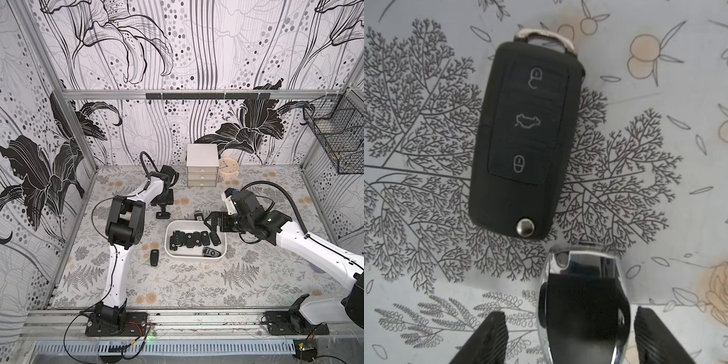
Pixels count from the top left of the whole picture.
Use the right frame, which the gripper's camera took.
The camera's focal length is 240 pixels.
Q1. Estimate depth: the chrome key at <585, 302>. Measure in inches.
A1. about 3 in

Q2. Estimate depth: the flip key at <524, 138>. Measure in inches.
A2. about 3 in

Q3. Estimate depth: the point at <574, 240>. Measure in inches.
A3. about 4 in

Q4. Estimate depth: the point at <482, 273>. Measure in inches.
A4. about 4 in

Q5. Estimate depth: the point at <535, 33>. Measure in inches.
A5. about 3 in

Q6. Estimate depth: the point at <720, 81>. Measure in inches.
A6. about 3 in

